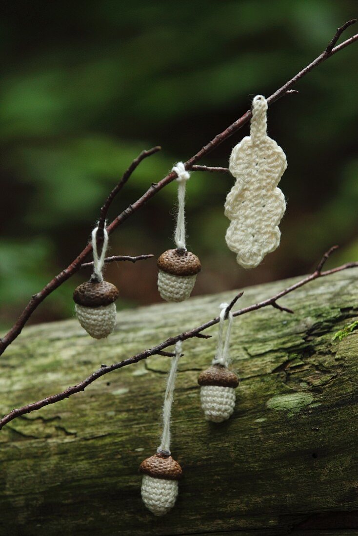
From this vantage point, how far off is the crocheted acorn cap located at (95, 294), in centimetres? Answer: 36.9 cm
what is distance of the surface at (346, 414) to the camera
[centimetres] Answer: 39.8 cm
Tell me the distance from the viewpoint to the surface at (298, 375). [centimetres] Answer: 42.0 cm
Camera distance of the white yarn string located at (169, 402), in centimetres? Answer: 40.5 cm
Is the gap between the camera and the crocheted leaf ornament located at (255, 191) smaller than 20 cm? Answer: no
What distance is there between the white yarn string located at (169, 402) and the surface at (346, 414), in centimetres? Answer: 8.5 cm
